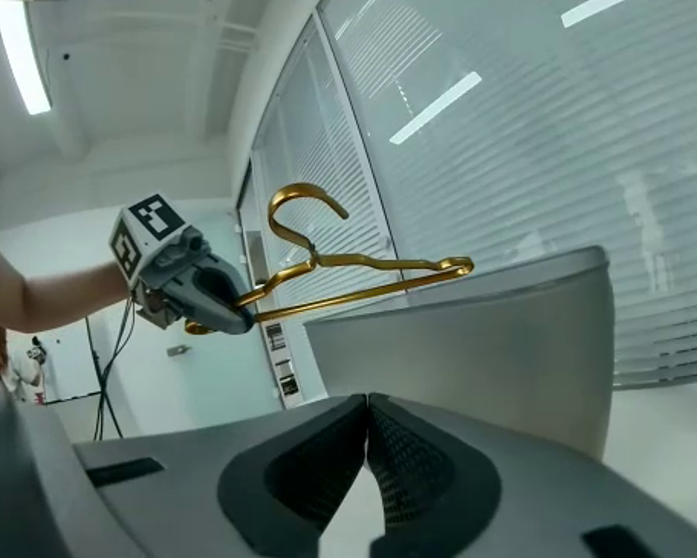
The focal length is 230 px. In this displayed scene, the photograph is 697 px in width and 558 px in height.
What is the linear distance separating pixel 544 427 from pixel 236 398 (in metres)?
2.451

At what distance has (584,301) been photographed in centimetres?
7.0

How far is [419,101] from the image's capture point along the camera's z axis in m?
0.454

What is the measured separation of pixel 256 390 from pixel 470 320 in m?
2.430

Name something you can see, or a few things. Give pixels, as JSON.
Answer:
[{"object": "hanger", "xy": [355, 271]}]

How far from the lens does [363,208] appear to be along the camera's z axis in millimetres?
680

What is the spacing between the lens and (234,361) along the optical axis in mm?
2057

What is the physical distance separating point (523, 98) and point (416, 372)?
1.576ft

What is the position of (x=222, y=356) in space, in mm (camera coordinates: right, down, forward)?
(-1198, 731, 2013)

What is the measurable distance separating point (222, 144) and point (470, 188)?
10.602ft

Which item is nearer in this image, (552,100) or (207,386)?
(552,100)

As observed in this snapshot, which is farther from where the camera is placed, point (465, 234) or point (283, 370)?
point (283, 370)

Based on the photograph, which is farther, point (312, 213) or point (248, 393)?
point (248, 393)

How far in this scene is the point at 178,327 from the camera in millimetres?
1883

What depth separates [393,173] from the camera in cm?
56.3

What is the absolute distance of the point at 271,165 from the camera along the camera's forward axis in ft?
4.492

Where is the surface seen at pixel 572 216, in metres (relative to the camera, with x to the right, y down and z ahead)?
(0.353, -0.100, 0.262)

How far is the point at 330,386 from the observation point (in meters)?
0.299
